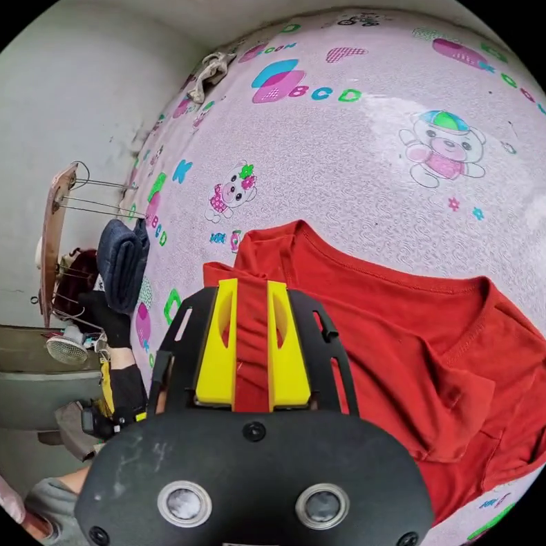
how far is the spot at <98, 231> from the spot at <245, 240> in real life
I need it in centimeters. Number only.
178.6
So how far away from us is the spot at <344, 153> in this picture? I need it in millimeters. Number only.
313
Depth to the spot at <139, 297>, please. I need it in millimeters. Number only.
712
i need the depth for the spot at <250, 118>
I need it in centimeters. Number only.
47.8
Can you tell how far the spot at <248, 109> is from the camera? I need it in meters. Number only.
0.493
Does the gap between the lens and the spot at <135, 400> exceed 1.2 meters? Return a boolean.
False
